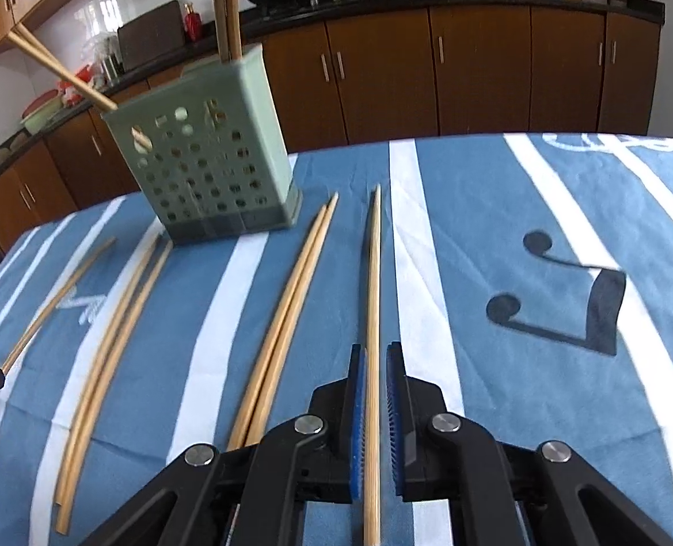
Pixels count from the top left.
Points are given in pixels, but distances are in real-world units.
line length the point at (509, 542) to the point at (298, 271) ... 21.9 centimetres
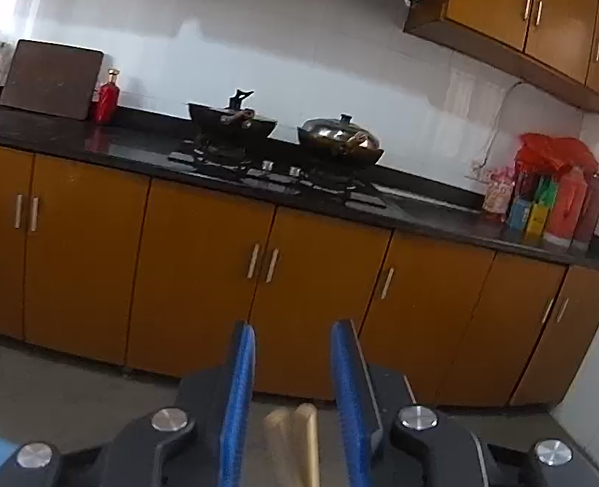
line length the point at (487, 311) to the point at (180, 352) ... 111.6 centimetres
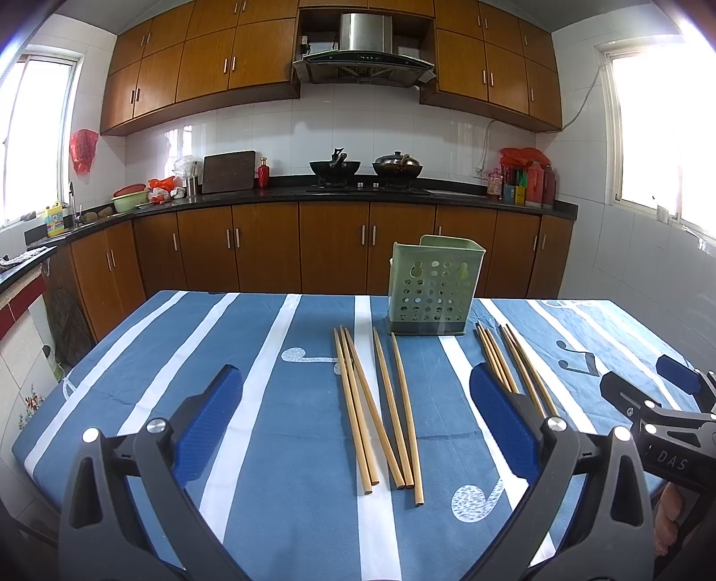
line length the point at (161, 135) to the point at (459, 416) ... 263.7 centimetres
